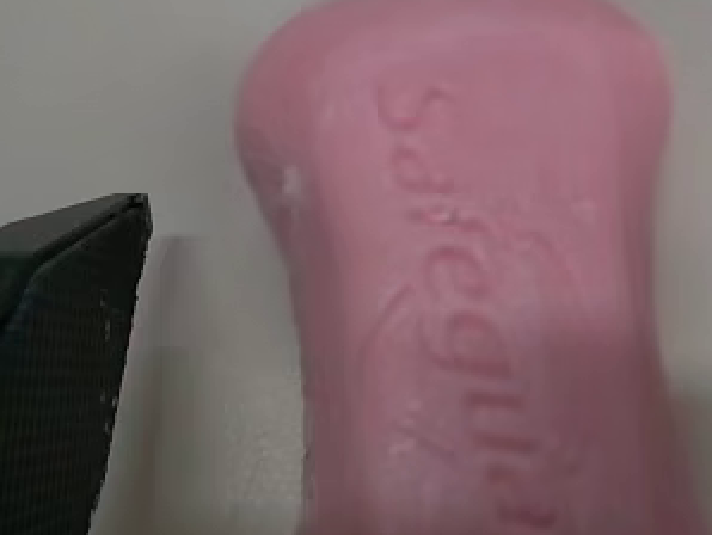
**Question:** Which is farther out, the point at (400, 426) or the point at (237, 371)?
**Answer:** Ranking the point at (400, 426) and the point at (237, 371) by depth, the farther comes out as the point at (237, 371).

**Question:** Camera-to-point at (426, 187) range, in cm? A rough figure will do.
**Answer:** The picture puts the point at (426, 187) at a depth of 9 cm.

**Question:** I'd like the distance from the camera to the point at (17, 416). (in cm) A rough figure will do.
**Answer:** Looking through the camera, the point at (17, 416) is about 7 cm away.

